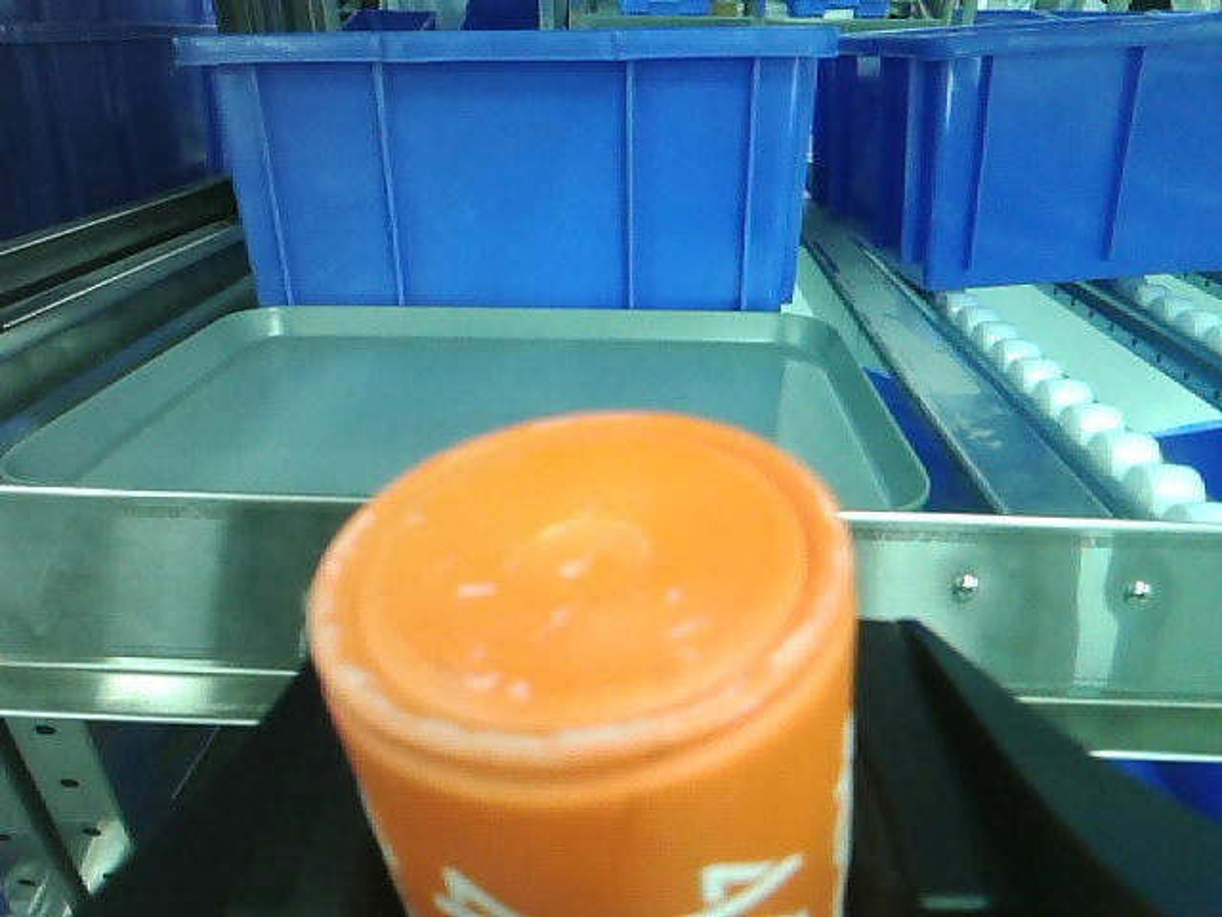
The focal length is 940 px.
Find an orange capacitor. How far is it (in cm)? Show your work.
Location: (583, 652)
Endpoints: (316, 664), (854, 664)
Apparent span = 854 - 316 = 538 px
Physical span ~ 4.3 cm
Distance from the camera = focal length * physical span / apparent span = 940 * 4.3 / 538 = 7.5 cm
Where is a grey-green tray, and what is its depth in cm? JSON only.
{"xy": [461, 392], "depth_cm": 48.4}
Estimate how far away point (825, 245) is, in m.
0.73
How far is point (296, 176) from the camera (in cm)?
55.2
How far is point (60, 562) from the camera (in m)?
0.33
